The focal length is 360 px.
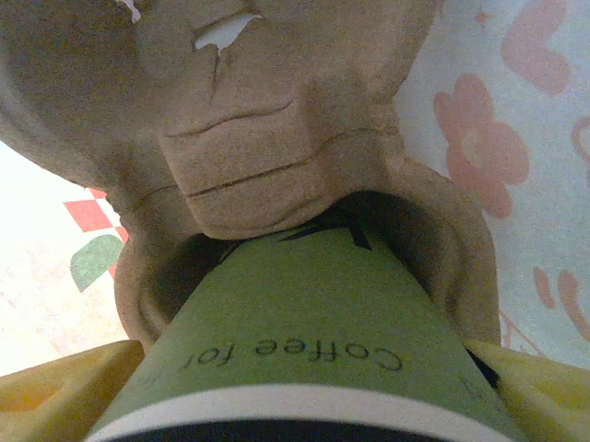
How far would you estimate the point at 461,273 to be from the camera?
10.0cm

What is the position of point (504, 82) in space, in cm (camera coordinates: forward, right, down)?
(11.0, 6.6, -4.3)

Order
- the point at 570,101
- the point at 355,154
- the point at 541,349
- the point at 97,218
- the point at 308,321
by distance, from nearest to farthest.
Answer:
the point at 308,321 → the point at 355,154 → the point at 570,101 → the point at 97,218 → the point at 541,349

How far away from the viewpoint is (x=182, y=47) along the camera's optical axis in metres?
0.11

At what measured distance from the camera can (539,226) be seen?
5.16 inches

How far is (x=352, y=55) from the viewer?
3.00 inches

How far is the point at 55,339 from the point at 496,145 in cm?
19.9

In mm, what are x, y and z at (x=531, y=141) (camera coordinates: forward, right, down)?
(118, 79, -27)

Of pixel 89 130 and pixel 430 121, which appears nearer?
pixel 89 130

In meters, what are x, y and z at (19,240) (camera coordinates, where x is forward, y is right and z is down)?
(0.142, -0.107, 0.007)

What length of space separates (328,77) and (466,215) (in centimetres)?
4.7

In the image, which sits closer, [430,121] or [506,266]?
[430,121]

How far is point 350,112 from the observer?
8.0 cm

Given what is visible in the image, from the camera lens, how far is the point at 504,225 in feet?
0.43

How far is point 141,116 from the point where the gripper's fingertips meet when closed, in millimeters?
74

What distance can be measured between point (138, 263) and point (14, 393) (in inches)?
1.45

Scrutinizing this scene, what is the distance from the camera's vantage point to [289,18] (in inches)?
3.66

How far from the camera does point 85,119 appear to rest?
8.9 centimetres

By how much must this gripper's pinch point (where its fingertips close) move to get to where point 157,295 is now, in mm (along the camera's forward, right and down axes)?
(12, -40, -14)

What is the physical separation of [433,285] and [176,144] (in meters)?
0.08

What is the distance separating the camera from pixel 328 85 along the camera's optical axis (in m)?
0.08

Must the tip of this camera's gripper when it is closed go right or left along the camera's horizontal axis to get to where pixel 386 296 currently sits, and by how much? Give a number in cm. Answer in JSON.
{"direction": "right", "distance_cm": 1.7}

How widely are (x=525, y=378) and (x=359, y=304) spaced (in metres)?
0.04

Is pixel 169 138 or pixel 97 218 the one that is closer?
pixel 169 138

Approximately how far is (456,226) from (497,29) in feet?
0.20

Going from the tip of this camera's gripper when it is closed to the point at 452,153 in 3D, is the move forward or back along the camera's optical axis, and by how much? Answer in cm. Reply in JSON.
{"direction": "forward", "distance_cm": 2.8}

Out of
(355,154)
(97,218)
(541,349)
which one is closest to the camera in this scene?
(355,154)
